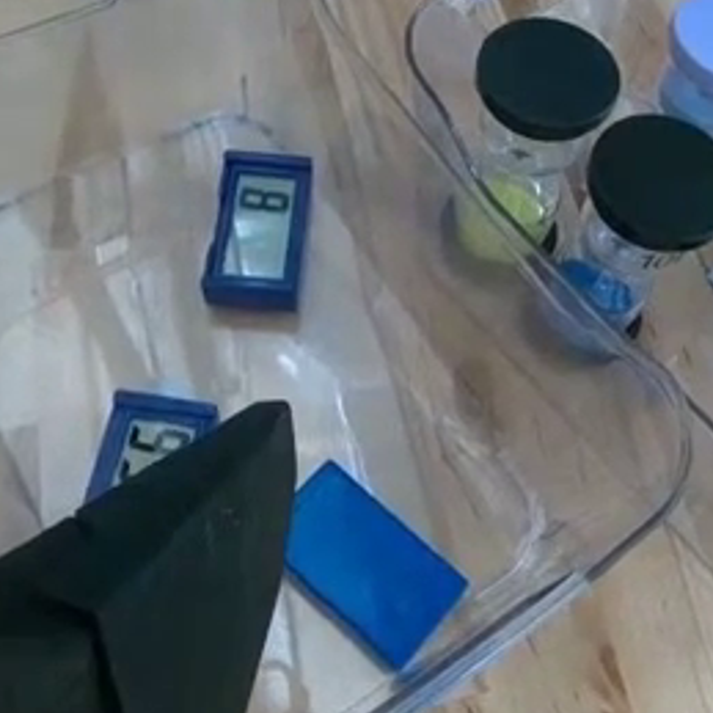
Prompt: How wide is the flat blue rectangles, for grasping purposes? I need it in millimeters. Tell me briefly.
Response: In reality, the flat blue rectangles are 36 millimeters wide.

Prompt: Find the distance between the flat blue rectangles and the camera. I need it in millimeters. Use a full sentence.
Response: The distance between the camera and the flat blue rectangles comes out to 341 millimeters.

